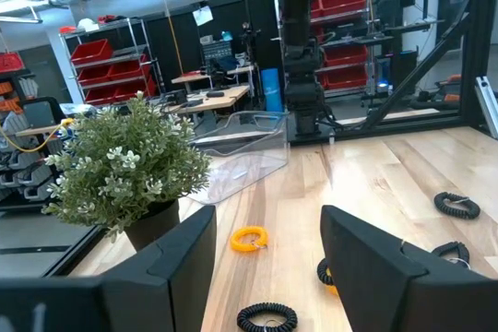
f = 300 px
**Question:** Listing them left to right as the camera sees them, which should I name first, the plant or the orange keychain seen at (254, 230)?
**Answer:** the plant

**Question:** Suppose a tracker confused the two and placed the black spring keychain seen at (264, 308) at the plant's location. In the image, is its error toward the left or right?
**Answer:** left

